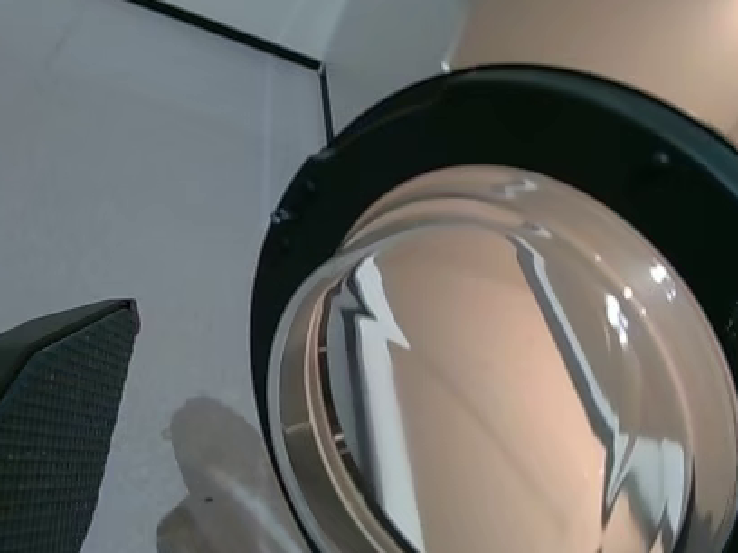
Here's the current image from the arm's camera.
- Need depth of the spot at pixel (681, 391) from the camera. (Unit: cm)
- 32.1 cm
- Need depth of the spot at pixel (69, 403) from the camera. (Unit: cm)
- 9.0 cm
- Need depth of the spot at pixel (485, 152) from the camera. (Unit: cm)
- 38.4 cm
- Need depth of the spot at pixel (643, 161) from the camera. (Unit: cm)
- 32.7 cm
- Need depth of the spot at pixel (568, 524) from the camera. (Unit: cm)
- 35.3 cm
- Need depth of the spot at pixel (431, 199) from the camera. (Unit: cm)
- 40.4 cm
